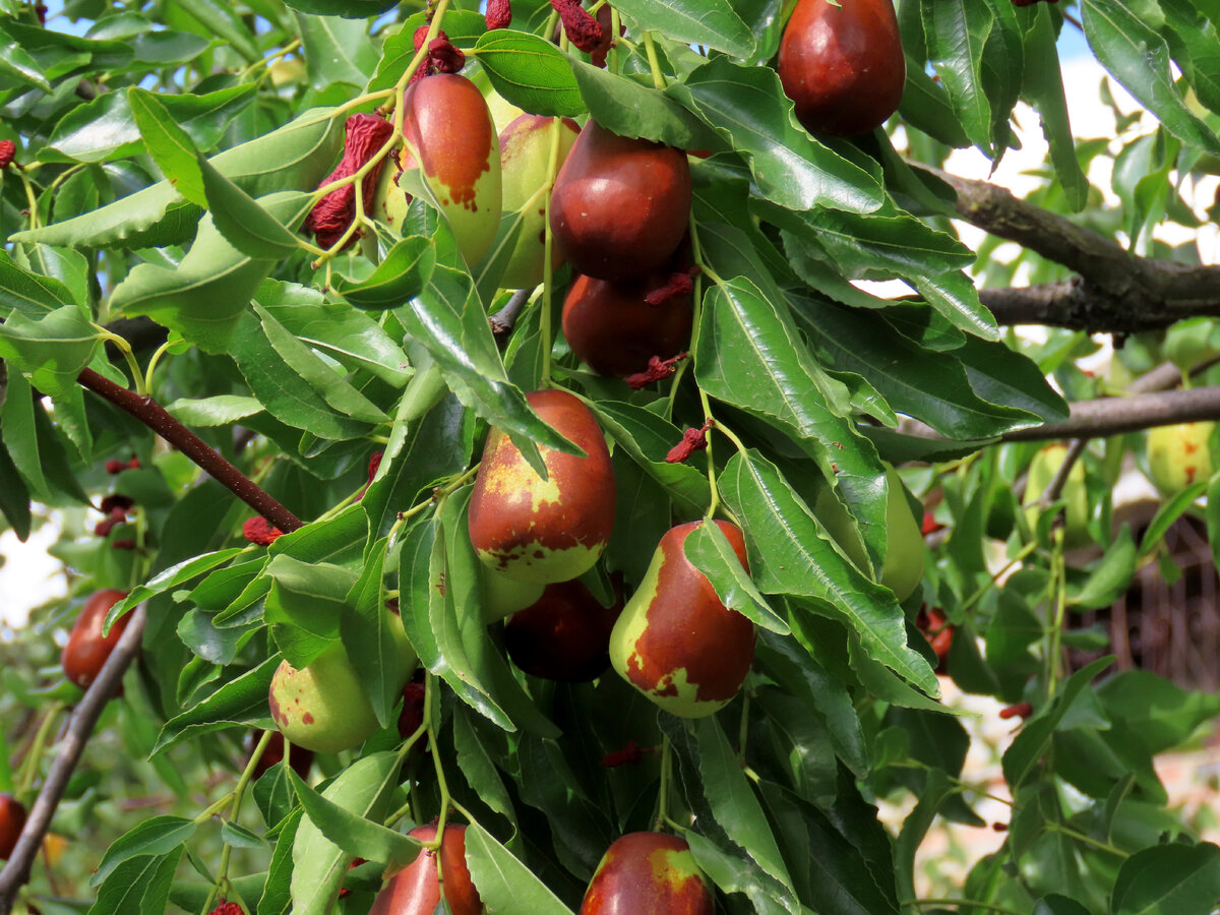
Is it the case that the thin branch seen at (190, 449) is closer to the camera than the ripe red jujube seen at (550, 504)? no
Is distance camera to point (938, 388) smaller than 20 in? yes
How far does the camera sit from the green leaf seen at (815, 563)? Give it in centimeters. Close to 35.7 cm.
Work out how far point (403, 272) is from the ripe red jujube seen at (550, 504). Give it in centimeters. Estimated: 5.8 cm.
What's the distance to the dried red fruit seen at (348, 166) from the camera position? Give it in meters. 0.399 m.
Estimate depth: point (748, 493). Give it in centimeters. Maybe 37.2 cm.
